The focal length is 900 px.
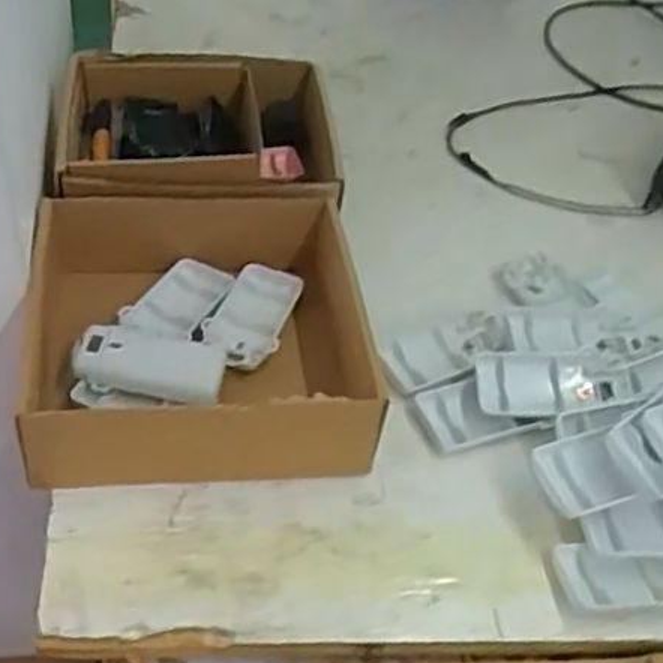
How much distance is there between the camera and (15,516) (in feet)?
2.26

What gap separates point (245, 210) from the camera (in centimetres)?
61.9

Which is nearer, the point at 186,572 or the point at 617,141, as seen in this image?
the point at 186,572

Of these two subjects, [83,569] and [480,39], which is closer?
[83,569]

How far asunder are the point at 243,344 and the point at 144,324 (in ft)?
0.22

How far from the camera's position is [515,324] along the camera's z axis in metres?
0.62

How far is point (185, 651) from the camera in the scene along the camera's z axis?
46.2 centimetres

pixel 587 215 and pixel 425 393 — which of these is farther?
pixel 587 215

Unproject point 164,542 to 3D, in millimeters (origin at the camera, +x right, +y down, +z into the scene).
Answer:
(-93, 117, 496)

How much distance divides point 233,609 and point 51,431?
134 millimetres

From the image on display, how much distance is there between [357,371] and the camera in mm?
509

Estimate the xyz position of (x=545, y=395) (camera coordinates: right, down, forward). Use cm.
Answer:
(13.2, 3.9, 57.7)

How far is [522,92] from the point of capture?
0.86 meters

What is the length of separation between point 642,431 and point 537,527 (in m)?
0.08

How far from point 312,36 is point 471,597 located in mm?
600

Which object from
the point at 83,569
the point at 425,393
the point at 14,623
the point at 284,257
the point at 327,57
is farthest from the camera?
the point at 327,57

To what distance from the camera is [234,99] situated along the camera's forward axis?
0.76m

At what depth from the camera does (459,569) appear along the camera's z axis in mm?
514

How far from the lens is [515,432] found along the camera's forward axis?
0.57 metres

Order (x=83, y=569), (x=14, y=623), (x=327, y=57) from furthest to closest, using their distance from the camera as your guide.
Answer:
(x=327, y=57) → (x=14, y=623) → (x=83, y=569)

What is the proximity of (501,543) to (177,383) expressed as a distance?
21.0 cm

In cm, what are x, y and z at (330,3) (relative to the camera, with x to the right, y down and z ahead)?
(-0.2, -35.0, 96.0)

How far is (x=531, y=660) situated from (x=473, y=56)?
60.5 centimetres
